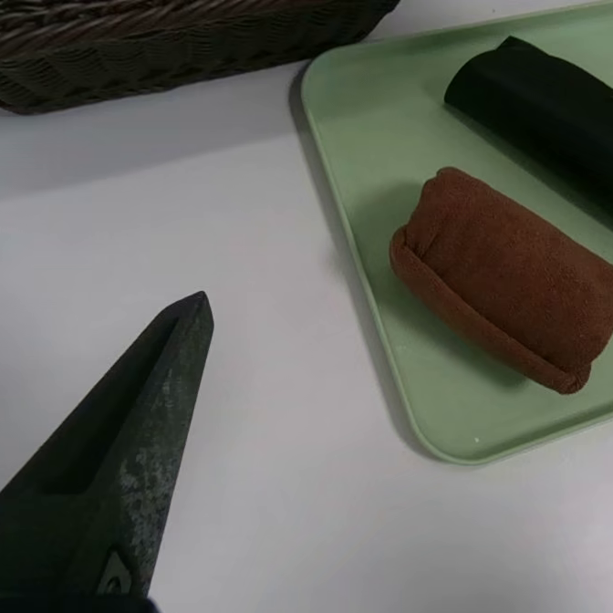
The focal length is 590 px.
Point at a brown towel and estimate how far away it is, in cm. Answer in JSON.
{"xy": [510, 278], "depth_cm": 28.5}
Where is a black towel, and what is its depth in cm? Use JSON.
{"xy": [580, 154], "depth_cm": 34.3}
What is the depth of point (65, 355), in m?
0.31
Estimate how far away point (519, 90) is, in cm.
34.0
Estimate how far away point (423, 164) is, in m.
0.36
